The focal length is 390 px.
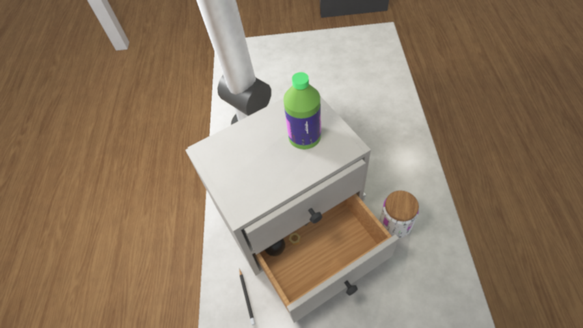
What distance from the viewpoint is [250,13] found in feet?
9.135

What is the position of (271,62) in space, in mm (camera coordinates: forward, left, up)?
(1347, 69, 352)

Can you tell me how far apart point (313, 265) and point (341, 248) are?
82 millimetres

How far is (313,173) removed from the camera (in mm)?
770

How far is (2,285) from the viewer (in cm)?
181.2

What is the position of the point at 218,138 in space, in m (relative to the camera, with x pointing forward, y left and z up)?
(0.836, 0.157, 0.055)

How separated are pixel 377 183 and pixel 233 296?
18.56 inches

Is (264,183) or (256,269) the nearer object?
(264,183)

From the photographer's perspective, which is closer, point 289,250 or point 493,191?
point 289,250

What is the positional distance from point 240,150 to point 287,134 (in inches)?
4.12

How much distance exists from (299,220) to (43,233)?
5.571ft

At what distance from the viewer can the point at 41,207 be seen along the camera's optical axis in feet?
6.648

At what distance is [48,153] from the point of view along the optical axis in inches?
87.39

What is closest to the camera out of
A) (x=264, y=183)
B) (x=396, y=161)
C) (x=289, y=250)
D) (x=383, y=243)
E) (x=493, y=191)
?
(x=264, y=183)

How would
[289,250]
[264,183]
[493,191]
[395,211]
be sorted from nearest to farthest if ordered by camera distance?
1. [264,183]
2. [395,211]
3. [289,250]
4. [493,191]

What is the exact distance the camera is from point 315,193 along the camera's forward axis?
0.767 m

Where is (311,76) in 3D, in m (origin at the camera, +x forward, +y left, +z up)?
(1.295, -0.066, 0.291)

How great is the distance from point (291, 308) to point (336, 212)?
302 mm

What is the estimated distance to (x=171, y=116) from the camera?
7.557ft

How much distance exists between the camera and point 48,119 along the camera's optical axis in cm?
236.7

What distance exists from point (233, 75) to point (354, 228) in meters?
0.481

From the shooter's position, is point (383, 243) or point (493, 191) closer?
point (383, 243)

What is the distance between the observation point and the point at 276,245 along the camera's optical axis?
91.1 centimetres
